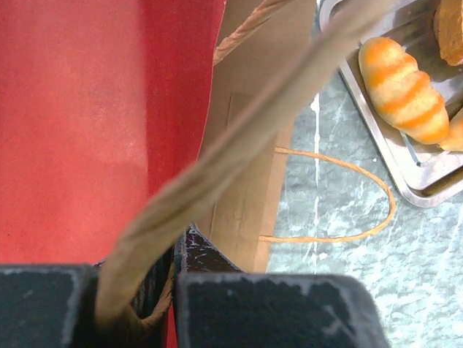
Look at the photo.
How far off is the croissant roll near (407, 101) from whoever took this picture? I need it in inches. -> about 12.4 inches
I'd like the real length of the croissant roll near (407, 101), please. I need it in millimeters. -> about 132 millimeters
